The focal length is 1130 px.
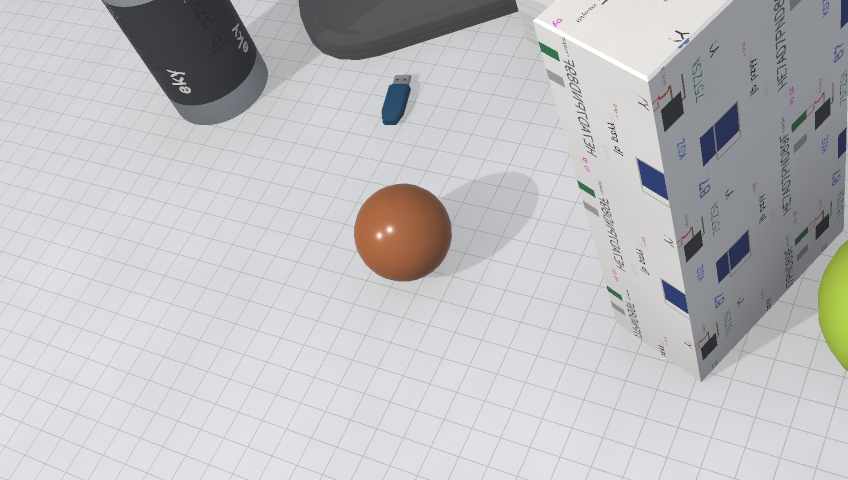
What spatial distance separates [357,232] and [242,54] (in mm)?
138

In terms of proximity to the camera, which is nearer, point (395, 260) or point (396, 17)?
point (395, 260)

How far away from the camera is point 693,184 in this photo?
0.324 meters

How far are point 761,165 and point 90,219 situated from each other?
328mm

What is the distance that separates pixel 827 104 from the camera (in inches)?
14.08

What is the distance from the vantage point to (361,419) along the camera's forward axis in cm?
43.7

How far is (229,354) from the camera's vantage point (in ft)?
1.549

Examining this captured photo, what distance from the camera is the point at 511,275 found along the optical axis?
17.93 inches

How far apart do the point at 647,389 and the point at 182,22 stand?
0.260 metres

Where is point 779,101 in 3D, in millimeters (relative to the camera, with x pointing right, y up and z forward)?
(105, 41, 334)

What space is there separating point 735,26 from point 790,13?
0.087 feet

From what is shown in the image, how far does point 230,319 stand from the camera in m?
0.483

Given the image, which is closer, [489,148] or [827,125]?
[827,125]

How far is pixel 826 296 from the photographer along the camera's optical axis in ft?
1.207

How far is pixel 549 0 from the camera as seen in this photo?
1.617ft

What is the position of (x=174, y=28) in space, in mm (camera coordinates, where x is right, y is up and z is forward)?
(-112, 95, 505)

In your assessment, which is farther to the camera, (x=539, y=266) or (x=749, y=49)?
(x=539, y=266)

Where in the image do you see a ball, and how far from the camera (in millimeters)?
[402,232], 438 millimeters
